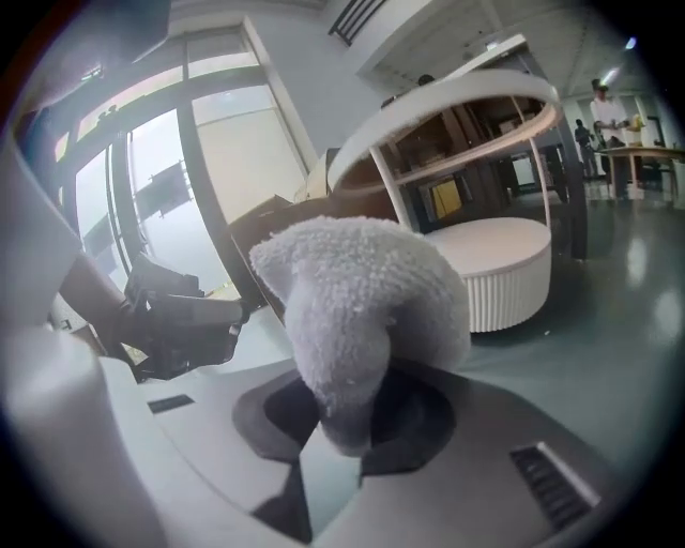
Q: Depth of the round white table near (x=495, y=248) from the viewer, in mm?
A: ~269mm
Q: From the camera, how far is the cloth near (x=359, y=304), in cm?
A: ~5.9cm
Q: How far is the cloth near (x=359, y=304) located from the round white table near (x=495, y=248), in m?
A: ~0.380m
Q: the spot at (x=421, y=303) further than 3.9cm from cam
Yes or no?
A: yes
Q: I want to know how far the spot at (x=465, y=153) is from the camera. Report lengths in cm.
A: ~44.8cm
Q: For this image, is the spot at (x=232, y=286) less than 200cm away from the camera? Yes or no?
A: yes
